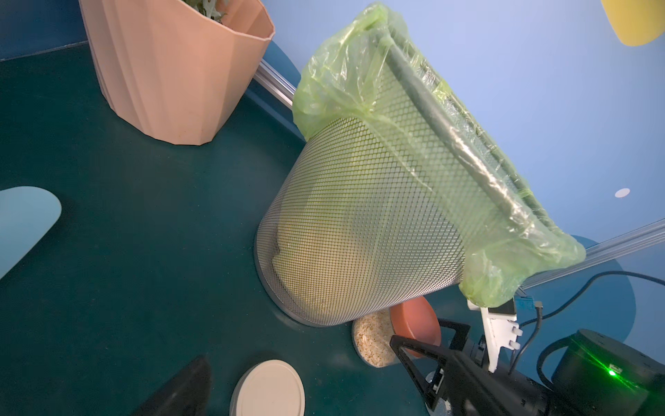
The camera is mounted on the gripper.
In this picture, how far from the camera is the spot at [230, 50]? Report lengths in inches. That's 9.8 inches.
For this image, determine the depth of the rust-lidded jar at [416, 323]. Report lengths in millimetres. It's 296 millimetres away.
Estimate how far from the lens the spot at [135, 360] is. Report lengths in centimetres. It's about 21.1 centimetres away.
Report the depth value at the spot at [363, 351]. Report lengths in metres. The camera is 0.335 metres from the spot at [363, 351].
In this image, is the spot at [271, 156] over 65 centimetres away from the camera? No.
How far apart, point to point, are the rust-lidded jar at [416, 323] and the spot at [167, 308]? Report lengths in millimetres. Straight line: 286 millimetres.
